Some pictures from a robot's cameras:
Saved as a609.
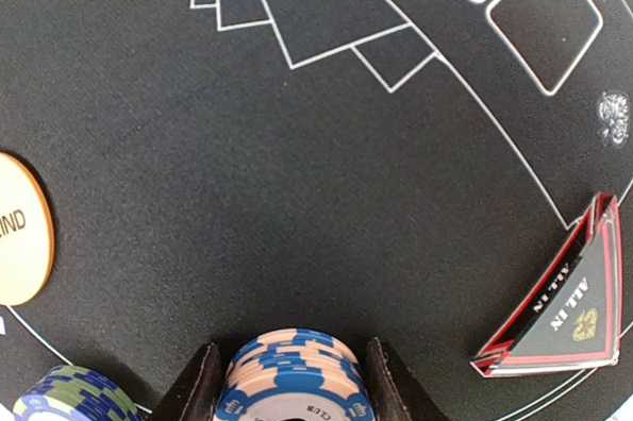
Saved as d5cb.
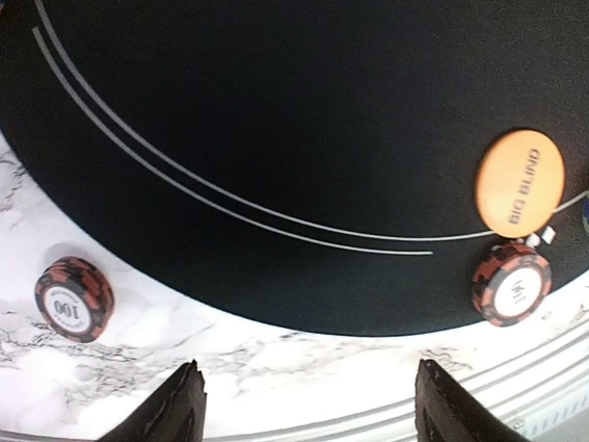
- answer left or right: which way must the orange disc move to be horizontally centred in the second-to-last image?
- right
